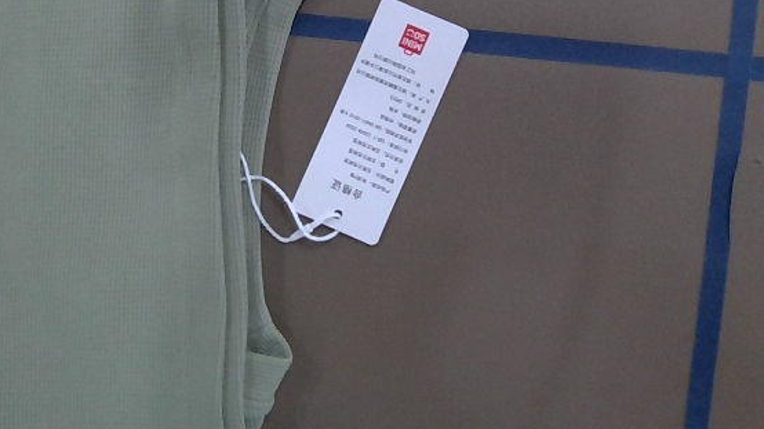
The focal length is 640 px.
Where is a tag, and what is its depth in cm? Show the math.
Position in the image: (408, 54)
Edge pixels: (333, 227), (426, 14)
Apparent span = √((426 - 333)² + (227 - 14)²) = 232 px
Real span ≈ 9.8 cm
Distance = focal length · real span / apparent span = 640 · 9.8 / 232 = 27.0 cm
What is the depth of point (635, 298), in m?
0.26
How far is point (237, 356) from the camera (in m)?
0.26
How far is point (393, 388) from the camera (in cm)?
26.9
